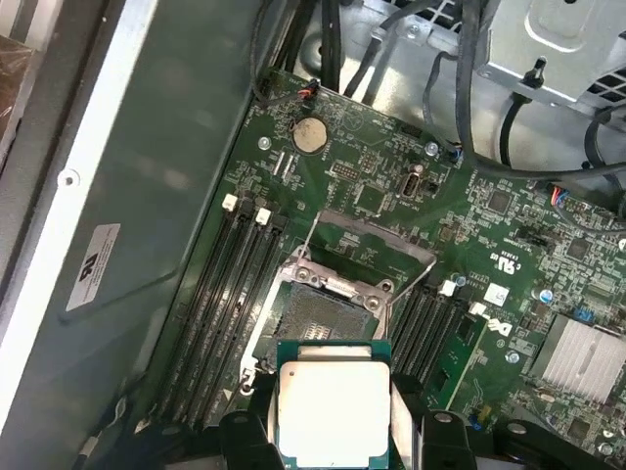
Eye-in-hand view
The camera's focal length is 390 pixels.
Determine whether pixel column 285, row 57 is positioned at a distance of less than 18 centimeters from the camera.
no
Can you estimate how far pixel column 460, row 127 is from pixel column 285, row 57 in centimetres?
12.2 centimeters
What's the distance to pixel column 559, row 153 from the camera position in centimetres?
24.9 centimeters
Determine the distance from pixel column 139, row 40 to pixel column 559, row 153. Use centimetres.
25.8 centimeters
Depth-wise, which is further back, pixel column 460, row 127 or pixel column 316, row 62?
pixel column 316, row 62
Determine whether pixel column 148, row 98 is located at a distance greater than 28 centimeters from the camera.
no
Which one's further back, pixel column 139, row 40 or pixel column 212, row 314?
pixel column 212, row 314
